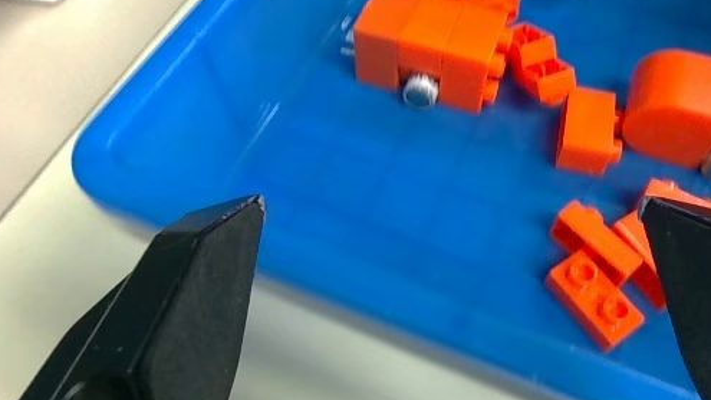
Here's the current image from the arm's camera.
Width across the orange brick at (606, 315), please. (in mm) Roughly is fine. -> 16 millimetres.
Estimate the physical length of the orange brick at (606, 315) from the picture. (in mm) Roughly is fine. -> 29 millimetres.
